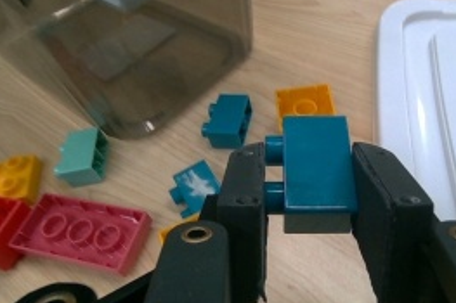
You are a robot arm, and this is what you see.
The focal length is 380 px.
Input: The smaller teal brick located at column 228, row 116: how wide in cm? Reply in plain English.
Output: The true width of the smaller teal brick located at column 228, row 116 is 2.7 centimeters.
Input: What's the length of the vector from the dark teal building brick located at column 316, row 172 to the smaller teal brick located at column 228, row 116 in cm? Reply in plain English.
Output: Going straight from the dark teal building brick located at column 316, row 172 to the smaller teal brick located at column 228, row 116 covers 13.0 centimeters.
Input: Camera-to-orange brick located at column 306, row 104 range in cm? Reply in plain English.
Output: From the viewpoint of this photo, the orange brick located at column 306, row 104 is 21.3 centimeters away.
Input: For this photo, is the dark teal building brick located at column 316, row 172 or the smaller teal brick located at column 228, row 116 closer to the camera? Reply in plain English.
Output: Between the dark teal building brick located at column 316, row 172 and the smaller teal brick located at column 228, row 116, the one closer to the camera is the dark teal building brick.
